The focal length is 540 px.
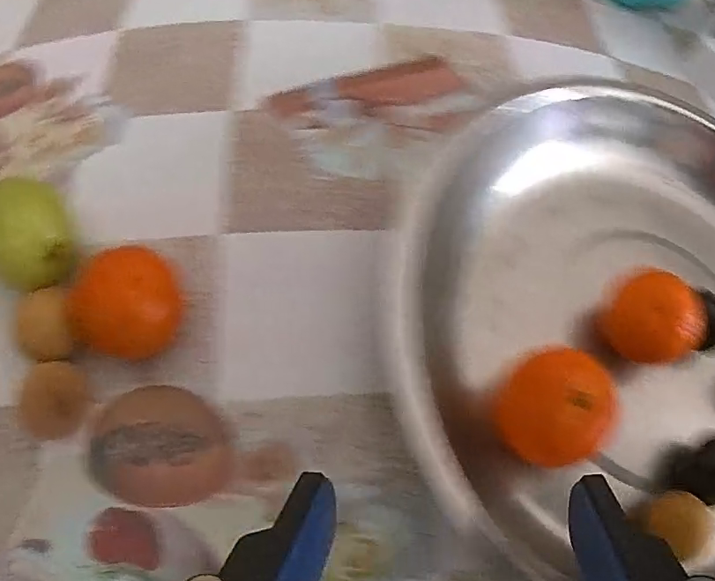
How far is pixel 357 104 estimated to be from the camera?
22.6 centimetres

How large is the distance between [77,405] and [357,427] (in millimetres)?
91

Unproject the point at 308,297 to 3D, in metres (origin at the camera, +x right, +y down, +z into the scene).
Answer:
(-0.017, 0.002, 0.188)

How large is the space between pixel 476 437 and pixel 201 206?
130 millimetres

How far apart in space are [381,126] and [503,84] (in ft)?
0.226

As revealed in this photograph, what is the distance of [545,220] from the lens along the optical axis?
0.689ft

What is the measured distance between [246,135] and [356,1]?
106 millimetres

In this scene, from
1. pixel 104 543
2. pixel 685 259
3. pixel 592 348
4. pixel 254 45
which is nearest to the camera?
pixel 104 543

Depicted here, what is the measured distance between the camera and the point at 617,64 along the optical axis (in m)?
0.263

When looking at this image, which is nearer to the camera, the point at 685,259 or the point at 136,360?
the point at 136,360

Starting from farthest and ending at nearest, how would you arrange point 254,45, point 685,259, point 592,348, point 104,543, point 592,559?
point 254,45 → point 685,259 → point 592,348 → point 104,543 → point 592,559

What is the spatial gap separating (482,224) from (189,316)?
0.368ft

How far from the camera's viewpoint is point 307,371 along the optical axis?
0.582 ft

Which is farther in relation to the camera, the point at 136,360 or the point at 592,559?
the point at 136,360

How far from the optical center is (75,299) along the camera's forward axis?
0.509 ft

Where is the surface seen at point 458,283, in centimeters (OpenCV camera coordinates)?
(3.6, -0.3, 19.1)

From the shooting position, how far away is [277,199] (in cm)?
20.3

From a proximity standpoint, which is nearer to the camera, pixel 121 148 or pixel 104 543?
pixel 104 543

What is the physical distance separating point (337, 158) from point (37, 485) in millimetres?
165

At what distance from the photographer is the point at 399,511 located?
0.160 meters

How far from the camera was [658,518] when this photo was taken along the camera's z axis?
0.484ft

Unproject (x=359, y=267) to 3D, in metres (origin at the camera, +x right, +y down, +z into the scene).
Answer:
(0.001, -0.008, 0.194)

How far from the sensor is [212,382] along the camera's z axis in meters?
0.173
